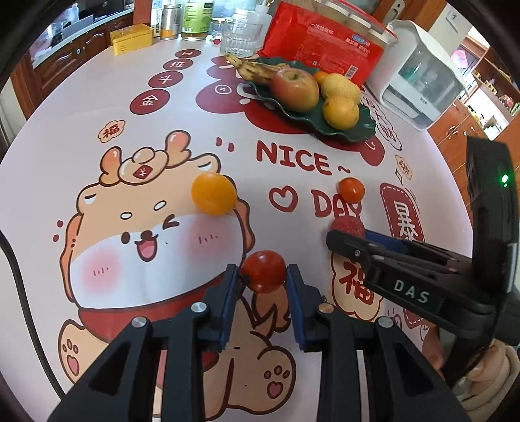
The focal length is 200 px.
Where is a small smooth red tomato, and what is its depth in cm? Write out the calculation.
Pixel: (264, 271)
Edges: (244, 280), (285, 262)
Span in the image = √((285 - 244)² + (280 - 262)²) = 45 px
Actual span ≈ 2.7 cm
Distance from the camera = focal length × actual span / span in the image = 200 × 2.7 / 45 = 12.0 cm
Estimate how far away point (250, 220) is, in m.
0.169
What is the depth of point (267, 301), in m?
0.146
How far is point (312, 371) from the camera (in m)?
0.128
